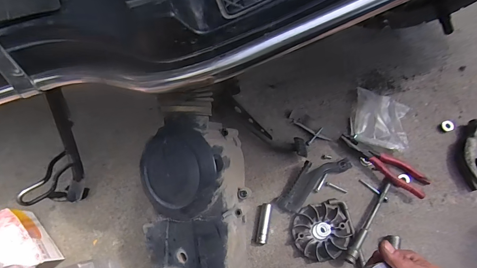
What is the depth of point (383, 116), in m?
0.602
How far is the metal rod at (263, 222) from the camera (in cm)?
59.0
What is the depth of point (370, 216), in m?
0.573
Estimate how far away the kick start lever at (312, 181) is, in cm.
60.4
